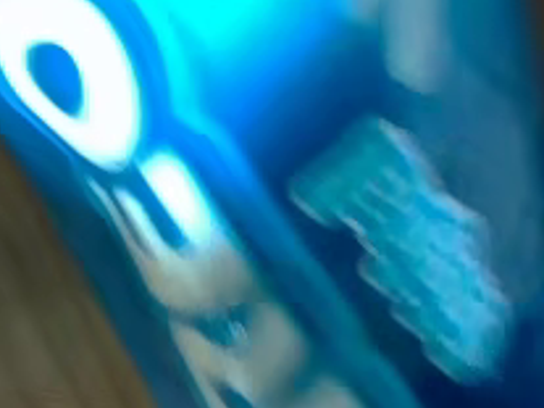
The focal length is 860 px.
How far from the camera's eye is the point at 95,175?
0.07 metres

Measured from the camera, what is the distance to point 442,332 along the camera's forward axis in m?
0.08

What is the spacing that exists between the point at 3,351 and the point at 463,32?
0.263ft

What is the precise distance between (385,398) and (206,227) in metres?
0.03

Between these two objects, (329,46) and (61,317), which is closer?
(329,46)

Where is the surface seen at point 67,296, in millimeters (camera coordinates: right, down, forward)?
(-28, 13, 114)

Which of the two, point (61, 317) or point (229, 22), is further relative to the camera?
point (61, 317)

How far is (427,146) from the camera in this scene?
0.07 m

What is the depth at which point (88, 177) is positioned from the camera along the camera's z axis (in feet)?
0.21

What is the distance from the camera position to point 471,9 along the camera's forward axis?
2.50 inches

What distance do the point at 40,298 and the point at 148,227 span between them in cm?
5.2

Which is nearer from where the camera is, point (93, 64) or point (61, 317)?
point (93, 64)

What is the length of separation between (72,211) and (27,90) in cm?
1.6

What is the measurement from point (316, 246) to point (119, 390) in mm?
67

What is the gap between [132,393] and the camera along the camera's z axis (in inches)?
4.96

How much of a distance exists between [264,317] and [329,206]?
0.041 feet

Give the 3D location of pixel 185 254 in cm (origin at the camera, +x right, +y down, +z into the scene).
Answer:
(-0.7, 0.4, 6.8)

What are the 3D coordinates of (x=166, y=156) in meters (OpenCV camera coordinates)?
(-0.008, -0.003, 0.061)

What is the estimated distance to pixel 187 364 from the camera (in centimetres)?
8.1

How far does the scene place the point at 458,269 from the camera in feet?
0.25

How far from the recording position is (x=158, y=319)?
77 mm
